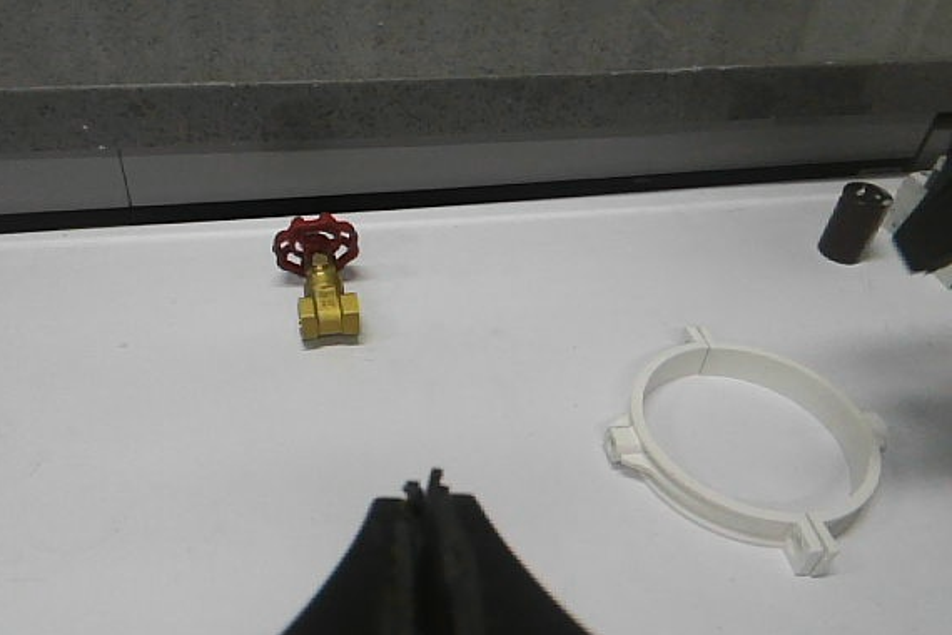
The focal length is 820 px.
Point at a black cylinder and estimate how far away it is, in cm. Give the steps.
Position in the image: (860, 208)
Opposite edges: (833, 212), (874, 232)
Size in the image = sqrt((874 - 833)**2 + (232 - 212)**2) = 46 px
Real size ~ 2.9 cm
Depth = focal length * real size / size in the image = 820 * 2.9 / 46 = 51.7 cm
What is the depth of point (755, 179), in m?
0.62
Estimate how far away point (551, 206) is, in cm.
58.7
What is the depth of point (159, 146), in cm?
50.9
